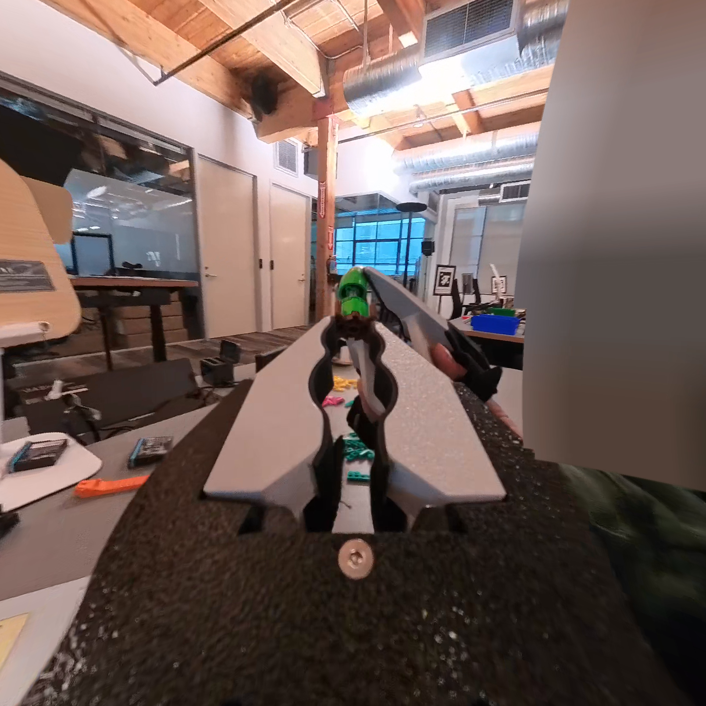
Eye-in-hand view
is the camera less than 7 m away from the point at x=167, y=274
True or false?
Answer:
True.
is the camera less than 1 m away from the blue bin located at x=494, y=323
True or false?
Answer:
False.
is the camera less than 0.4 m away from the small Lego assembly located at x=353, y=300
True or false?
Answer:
True.
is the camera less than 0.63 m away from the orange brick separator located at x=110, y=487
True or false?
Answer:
True.
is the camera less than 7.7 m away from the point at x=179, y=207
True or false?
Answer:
True.
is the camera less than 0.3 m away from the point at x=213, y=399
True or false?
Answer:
False.
